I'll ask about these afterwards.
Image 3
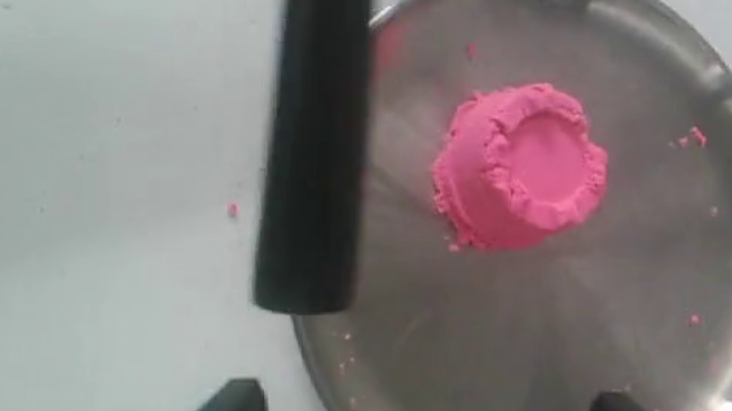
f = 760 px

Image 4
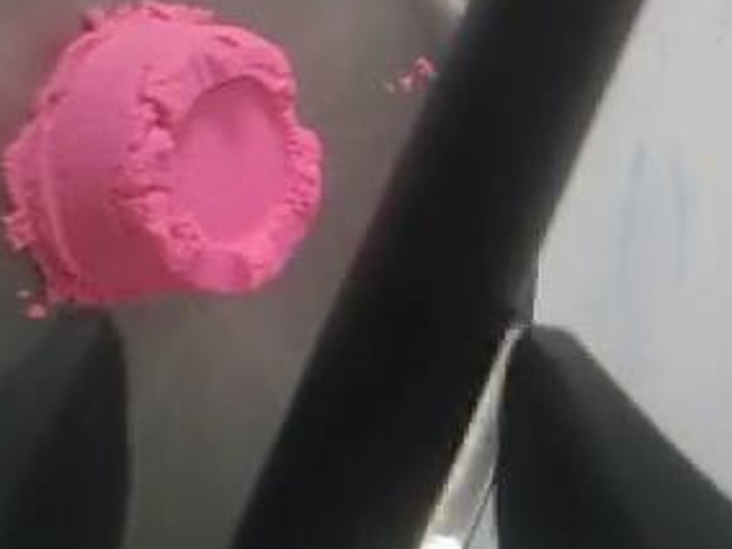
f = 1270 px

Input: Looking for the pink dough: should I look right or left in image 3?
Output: right
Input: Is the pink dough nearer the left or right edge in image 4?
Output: left
